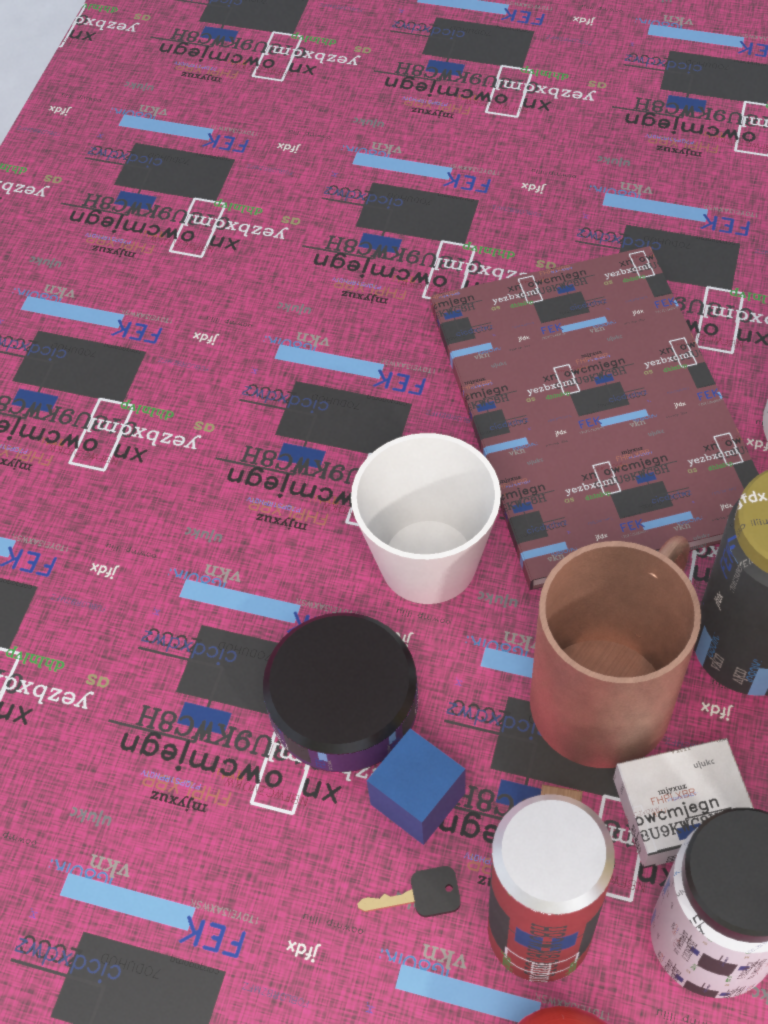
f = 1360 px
Q: So how far away from us is the key at (423, 894) in this picture, in mm?
A: approx. 712 mm
Q: What's the camera depth reading for point (476, 529), in mm?
A: approx. 803 mm
Q: does the cup at (426, 513) sit further than 2000 mm away from the lens
Answer yes or no.
A: no
Q: How far from the camera would you say point (672, 381) is, in mm?
A: approx. 867 mm
Q: Report the depth value at the box at (677, 796). Use mm.
A: approx. 713 mm
Q: Quick one: depth of the cube at (416, 786), in mm?
A: approx. 709 mm
Q: Estimate the distance between the camera and point (661, 907). Use mm.
A: approx. 657 mm
Q: what is distance of point (647, 732) to the camera
Use mm.
A: approx. 716 mm
